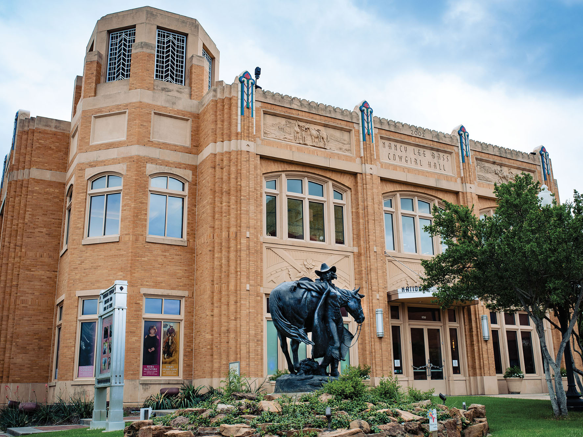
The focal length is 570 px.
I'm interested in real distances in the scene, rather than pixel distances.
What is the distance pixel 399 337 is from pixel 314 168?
8.25 meters

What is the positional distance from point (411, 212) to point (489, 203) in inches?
203

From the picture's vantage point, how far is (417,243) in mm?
26545

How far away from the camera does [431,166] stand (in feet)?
90.7

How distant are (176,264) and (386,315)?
907 centimetres

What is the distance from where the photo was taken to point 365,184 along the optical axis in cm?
2520

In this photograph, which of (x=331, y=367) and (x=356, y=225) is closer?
(x=331, y=367)

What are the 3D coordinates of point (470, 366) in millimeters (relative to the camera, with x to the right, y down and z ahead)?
(8079, 6686, 25592)

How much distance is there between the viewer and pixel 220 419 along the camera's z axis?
1139cm

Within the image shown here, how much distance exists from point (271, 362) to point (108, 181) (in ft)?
32.0

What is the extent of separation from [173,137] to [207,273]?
245 inches

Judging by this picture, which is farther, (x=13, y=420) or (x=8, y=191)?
(x=8, y=191)

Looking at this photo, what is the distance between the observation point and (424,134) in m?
27.7

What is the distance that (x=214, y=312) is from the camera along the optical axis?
20923 millimetres

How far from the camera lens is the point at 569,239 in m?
15.9

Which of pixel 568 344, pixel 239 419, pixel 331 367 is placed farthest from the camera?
pixel 568 344

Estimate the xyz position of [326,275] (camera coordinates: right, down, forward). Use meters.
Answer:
(0.89, 1.44, 14.18)

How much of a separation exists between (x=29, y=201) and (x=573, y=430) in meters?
22.2

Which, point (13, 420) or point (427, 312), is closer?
point (13, 420)

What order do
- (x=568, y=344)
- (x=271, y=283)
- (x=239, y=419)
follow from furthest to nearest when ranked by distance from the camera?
(x=271, y=283), (x=568, y=344), (x=239, y=419)

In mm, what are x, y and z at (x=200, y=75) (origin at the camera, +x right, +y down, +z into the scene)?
(-4032, -6383, 25220)

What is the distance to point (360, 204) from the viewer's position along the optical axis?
25.0 metres

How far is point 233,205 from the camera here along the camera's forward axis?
22.0m
